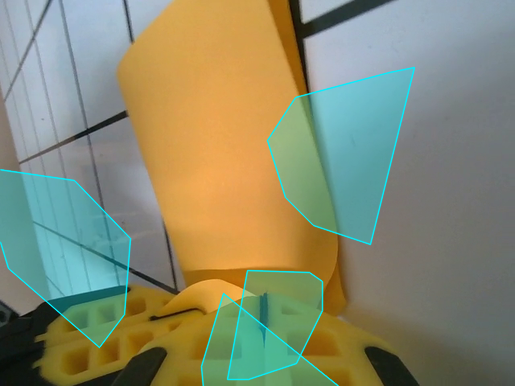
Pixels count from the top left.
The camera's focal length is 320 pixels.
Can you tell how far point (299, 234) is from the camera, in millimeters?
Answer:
Approx. 96 mm
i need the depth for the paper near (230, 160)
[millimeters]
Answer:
Approx. 113 mm
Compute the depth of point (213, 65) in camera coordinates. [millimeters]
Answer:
Approx. 108 mm
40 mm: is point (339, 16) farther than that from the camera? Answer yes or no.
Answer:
Yes
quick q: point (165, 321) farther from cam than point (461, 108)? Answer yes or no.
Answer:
Yes
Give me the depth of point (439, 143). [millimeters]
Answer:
Approx. 65 mm
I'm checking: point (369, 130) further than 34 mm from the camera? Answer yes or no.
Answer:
Yes
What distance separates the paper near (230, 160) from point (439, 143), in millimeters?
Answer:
Approx. 67 mm
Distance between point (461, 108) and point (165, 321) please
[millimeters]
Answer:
Approx. 130 mm
